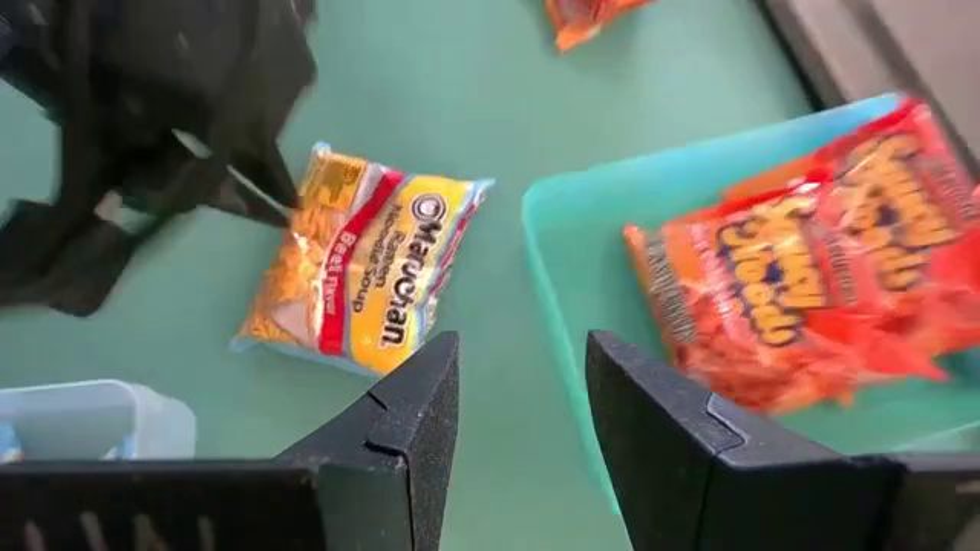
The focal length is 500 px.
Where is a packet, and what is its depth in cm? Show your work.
Location: (356, 277)
Edges: (322, 358), (400, 172)
Span in pixels = √((400 − 322)² + (358 − 172)²) = 202 px
Actual span ≈ 12.2 cm
Distance = focal length × actual span ÷ span in pixels = 500 × 12.2 ÷ 202 = 30.2 cm
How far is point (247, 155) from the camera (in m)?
0.237
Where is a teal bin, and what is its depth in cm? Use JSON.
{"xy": [910, 414], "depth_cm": 31.3}
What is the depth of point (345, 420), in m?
0.068
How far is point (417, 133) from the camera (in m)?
0.354
